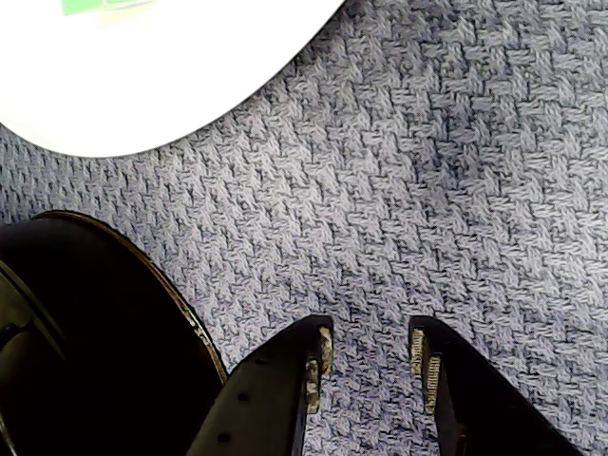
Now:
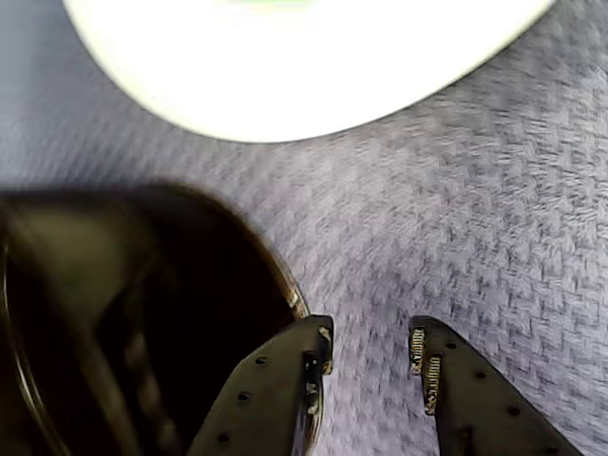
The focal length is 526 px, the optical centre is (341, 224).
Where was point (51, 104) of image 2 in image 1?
out of view
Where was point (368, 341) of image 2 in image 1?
hidden
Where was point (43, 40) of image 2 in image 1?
out of view
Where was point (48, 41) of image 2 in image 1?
out of view
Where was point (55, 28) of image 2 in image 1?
out of view
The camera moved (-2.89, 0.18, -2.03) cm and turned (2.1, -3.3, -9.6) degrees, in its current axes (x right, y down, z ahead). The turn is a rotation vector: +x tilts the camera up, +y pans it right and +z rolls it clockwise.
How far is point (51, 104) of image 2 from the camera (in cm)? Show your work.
Same point in image 1: out of view, so can't triangulate
Depth ~ 24.5 cm
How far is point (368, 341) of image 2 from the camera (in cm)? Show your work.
Same point in image 1: hidden, so can't triangulate
Depth ~ 18.4 cm
